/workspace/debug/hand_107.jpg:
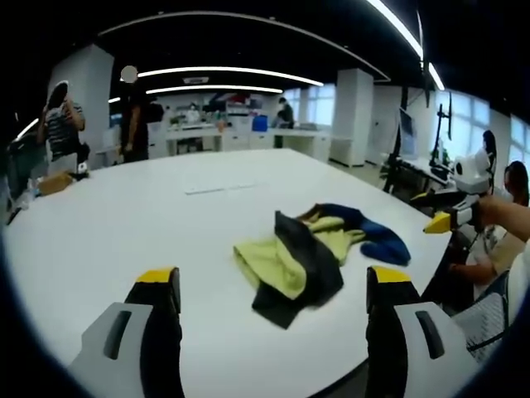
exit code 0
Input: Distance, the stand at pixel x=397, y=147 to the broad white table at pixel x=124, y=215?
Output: 116.2 cm
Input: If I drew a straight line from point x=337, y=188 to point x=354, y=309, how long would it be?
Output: 50.2 cm
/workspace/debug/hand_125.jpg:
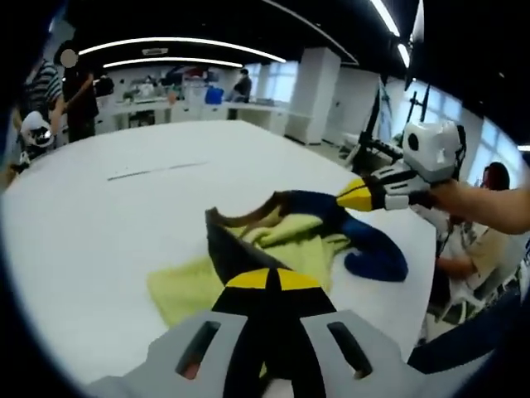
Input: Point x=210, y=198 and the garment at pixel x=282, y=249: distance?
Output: 16.8 cm
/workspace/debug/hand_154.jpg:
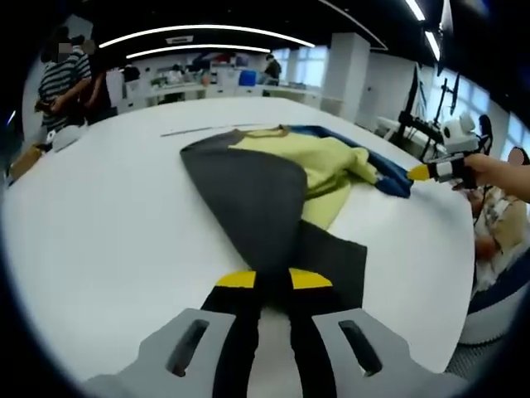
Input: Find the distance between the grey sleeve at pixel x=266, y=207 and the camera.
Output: 15.5 cm
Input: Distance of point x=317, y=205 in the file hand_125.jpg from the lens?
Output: 26.9 cm
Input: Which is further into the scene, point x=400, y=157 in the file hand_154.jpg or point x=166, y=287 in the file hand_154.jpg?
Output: point x=400, y=157 in the file hand_154.jpg
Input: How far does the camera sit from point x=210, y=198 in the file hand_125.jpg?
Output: 31.5 cm
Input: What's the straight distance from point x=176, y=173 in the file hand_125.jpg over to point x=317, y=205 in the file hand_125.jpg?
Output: 32.1 cm
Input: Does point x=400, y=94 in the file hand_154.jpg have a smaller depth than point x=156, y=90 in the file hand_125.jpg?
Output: yes
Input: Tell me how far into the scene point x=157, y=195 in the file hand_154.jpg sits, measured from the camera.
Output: 18.1 cm
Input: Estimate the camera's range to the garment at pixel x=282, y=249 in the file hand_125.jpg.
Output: 22.7 cm
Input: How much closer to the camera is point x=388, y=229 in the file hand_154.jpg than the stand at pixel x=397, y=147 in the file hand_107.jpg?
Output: 53.2 cm
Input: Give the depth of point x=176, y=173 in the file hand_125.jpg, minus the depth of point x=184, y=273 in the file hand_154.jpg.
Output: 25.0 cm
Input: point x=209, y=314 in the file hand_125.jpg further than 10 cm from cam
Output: no
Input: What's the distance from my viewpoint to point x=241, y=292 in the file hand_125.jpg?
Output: 8.1 cm
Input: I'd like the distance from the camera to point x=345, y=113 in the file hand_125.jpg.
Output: 391.9 cm
